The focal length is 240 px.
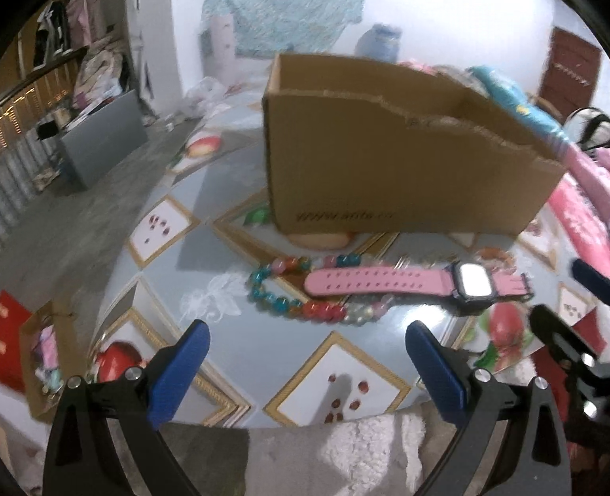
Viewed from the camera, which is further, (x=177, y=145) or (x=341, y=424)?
(x=177, y=145)

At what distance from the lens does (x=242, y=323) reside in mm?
147

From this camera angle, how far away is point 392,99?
290 millimetres

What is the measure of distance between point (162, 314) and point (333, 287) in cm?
12.1

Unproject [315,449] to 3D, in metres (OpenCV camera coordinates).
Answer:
(0.007, 0.119, 0.107)

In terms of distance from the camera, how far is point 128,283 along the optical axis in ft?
0.517

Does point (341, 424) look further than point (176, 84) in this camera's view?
No

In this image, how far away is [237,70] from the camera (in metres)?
1.641

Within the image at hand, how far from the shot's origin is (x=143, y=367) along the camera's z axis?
0.397ft

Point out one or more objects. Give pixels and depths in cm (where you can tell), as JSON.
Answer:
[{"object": "orange bead bracelet", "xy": [496, 256]}, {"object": "table", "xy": [193, 268], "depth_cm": 16.9}, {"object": "grey box", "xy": [102, 141]}, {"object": "open cardboard box", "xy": [387, 161], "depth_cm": 14.1}, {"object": "multicolour bead bracelet", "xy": [300, 295]}, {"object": "pink watch", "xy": [407, 282], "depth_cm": 15.7}]

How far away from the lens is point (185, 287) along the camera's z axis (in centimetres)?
15.9

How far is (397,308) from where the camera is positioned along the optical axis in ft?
0.514

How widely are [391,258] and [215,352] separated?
143 millimetres

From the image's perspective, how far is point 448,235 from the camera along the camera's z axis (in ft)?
0.653

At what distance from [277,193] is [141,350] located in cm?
14.5

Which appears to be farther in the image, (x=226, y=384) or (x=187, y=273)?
(x=187, y=273)

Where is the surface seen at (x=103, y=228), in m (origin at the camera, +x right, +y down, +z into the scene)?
(-0.878, -0.093, 0.791)

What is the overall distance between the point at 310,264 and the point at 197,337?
0.316ft
